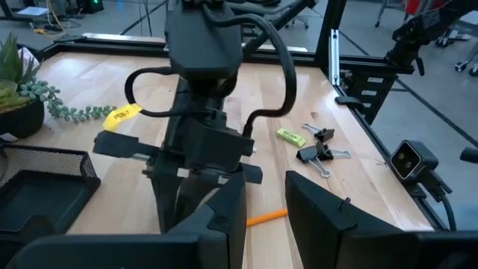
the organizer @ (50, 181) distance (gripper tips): 0.317 m
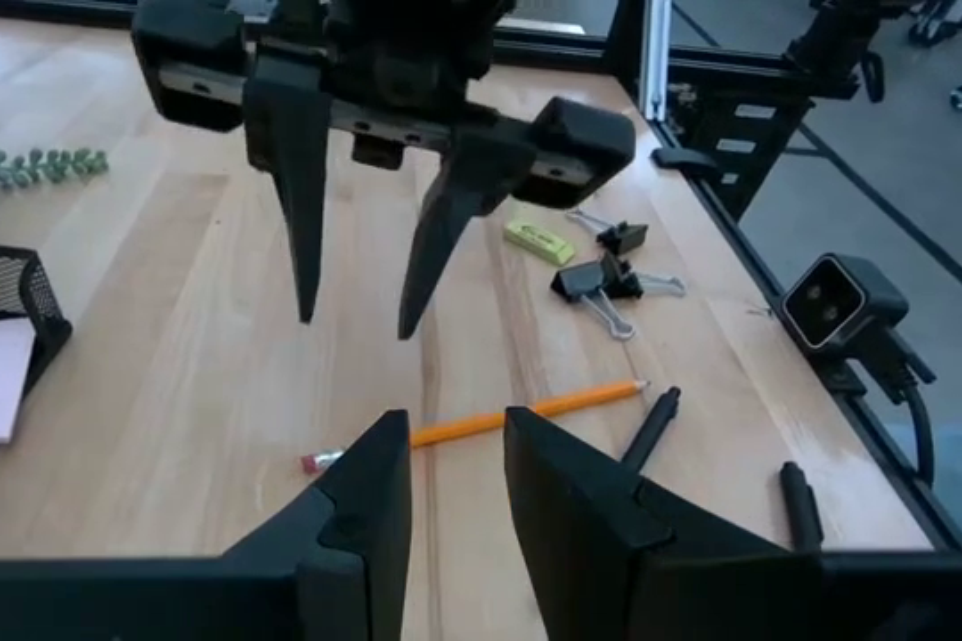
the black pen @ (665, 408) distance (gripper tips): 0.224 m
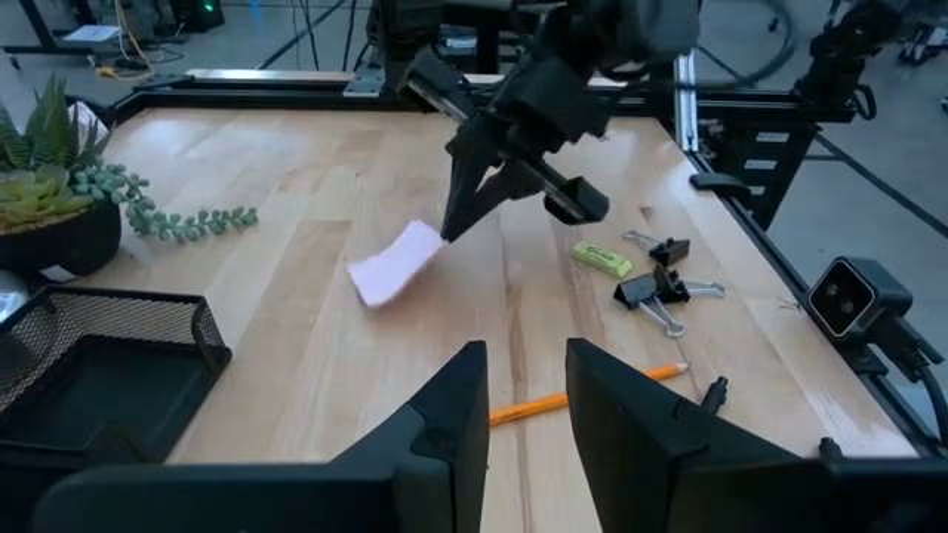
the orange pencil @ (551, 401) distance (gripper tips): 0.195 m
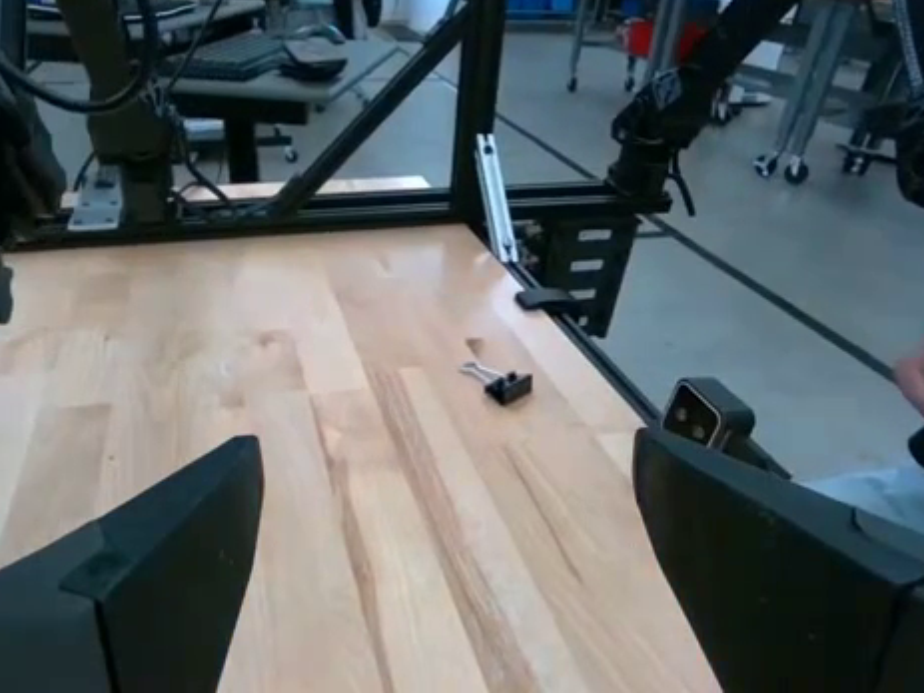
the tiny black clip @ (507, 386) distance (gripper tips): 0.379 m
